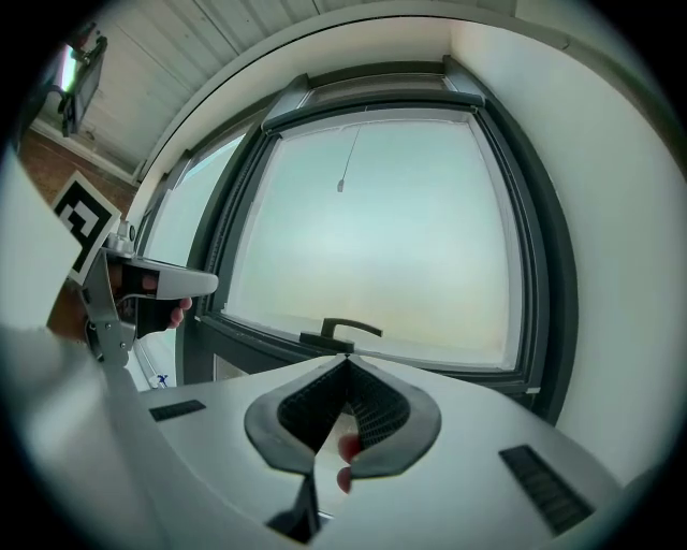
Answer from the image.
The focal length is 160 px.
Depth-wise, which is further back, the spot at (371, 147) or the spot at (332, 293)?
The spot at (371, 147)

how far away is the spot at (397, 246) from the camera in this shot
33.8 cm

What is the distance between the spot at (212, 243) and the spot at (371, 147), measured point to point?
58.5 cm

